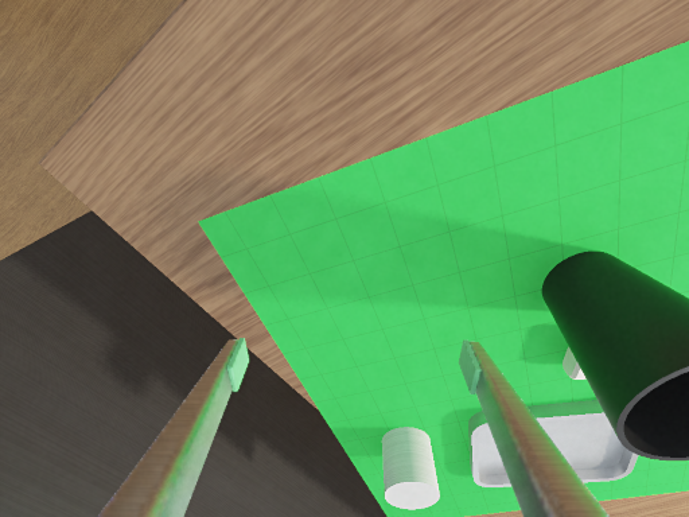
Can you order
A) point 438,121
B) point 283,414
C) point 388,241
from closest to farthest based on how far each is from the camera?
point 438,121 → point 388,241 → point 283,414

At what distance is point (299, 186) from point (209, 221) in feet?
0.217

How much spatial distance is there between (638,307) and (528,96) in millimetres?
120

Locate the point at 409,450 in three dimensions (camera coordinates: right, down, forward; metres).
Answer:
(0.059, 0.173, 0.302)

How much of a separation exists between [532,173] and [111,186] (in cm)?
25.7

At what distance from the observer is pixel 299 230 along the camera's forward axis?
0.724 feet

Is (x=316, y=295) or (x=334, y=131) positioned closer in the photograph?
(x=334, y=131)

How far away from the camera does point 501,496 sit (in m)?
0.377

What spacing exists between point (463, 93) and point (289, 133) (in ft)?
0.315

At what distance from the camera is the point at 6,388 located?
352 millimetres

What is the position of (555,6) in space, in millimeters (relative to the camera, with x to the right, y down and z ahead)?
(98, -117, 156)

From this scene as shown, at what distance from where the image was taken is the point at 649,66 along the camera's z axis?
16.6 cm

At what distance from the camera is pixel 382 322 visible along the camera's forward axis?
257mm

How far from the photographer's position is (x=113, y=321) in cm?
48.1

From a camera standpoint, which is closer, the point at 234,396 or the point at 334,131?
the point at 334,131

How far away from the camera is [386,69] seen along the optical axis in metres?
0.172

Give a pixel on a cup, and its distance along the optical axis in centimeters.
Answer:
(627,348), 15.4 centimeters

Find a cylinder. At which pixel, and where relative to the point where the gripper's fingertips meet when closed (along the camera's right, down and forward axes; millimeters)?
(409, 469), offset (53, 148, 167)

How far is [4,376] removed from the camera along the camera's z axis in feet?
1.166

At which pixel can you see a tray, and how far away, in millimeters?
(572, 438), 313 millimeters
